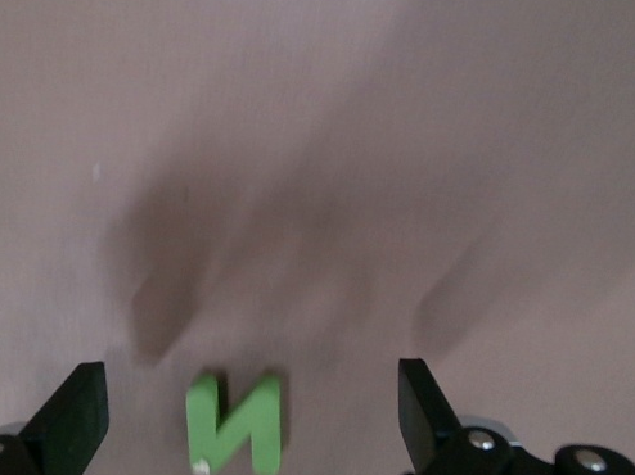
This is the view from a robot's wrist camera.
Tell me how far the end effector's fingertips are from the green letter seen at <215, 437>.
2.4 centimetres.
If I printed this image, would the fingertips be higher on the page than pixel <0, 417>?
Yes.
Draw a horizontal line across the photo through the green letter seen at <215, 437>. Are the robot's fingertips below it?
No.
